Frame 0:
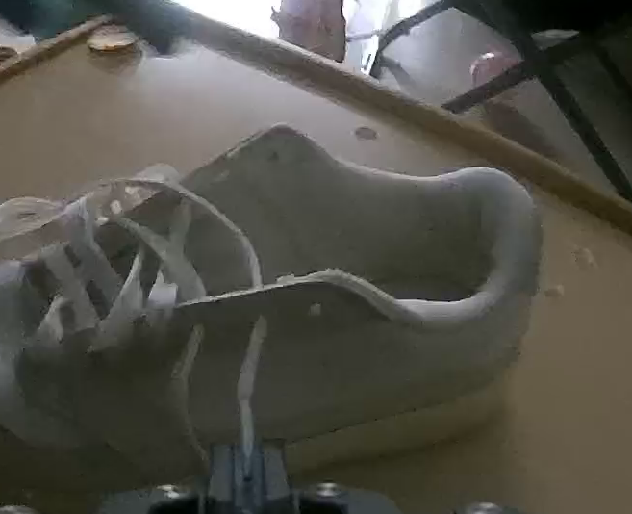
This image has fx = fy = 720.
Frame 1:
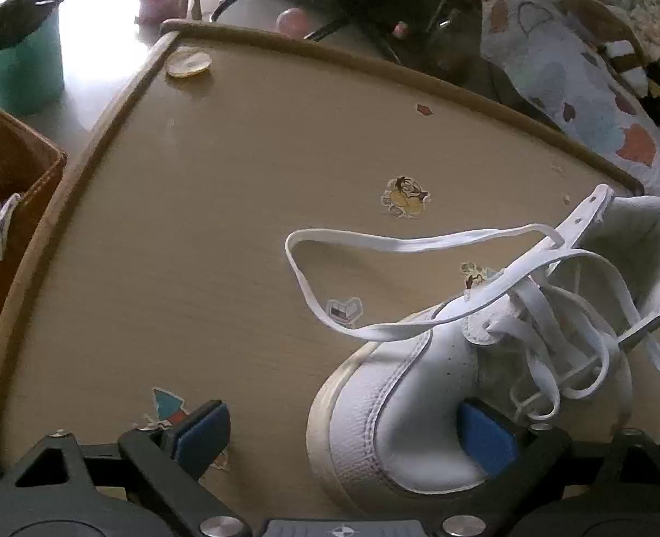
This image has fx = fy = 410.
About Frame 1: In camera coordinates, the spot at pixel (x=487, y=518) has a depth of 58 millimetres.
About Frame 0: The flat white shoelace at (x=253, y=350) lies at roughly 164 millimetres from the camera.
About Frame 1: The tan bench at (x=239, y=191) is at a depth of 215 millimetres.
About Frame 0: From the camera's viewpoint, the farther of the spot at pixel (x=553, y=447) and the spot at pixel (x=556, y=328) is the spot at pixel (x=556, y=328).
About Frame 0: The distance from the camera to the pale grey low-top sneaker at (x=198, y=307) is 162 millimetres.
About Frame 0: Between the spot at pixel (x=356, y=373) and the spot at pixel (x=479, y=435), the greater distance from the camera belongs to the spot at pixel (x=479, y=435).
